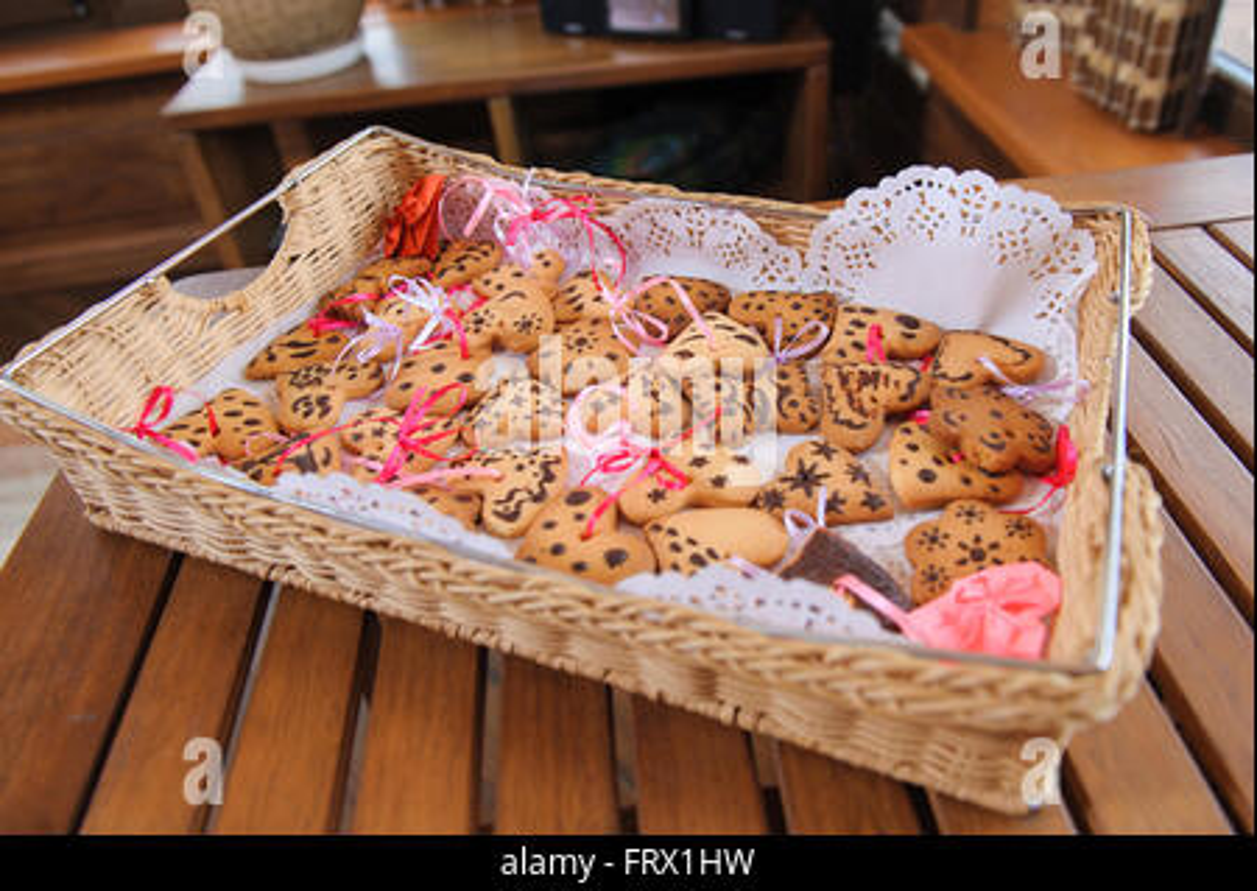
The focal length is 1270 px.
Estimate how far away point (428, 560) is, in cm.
49.0
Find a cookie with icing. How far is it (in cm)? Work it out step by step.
Position in the image: (582, 540)
Edges: (529, 526), (652, 557)
Size in pixels = sqrt((652 - 529)^2 + (557 - 526)^2) = 127 px
Real size: about 5.5 cm
Depth = focal length * real size / size in pixels = 1270 * 5.5 / 127 = 55.0 cm
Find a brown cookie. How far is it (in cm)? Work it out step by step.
Position in the image: (702, 487)
Edges: (621, 504), (758, 470)
Size in pixels = sqrt((758 - 621)^2 + (504 - 470)^2) = 141 px
Real size: about 6.5 cm
Depth = focal length * real size / size in pixels = 1270 * 6.5 / 141 = 58.5 cm
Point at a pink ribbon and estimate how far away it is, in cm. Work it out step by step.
Position in the image: (979, 613)
Edges: (836, 590), (1060, 604)
Size in pixels = sqrt((1060 - 836)^2 + (604 - 590)^2) = 224 px
Real size: about 8.8 cm
Depth = focal length * real size / size in pixels = 1270 * 8.8 / 224 = 49.9 cm
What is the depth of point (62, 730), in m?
0.53
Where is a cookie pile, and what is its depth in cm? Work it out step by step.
Position in the image: (649, 403)
Edges: (180, 420), (1051, 462)
Size in pixels = sqrt((1051 - 180)^2 + (462 - 420)^2) = 872 px
Real size: about 43.1 cm
Depth = focal length * real size / size in pixels = 1270 * 43.1 / 872 = 62.8 cm
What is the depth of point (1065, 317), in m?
0.63
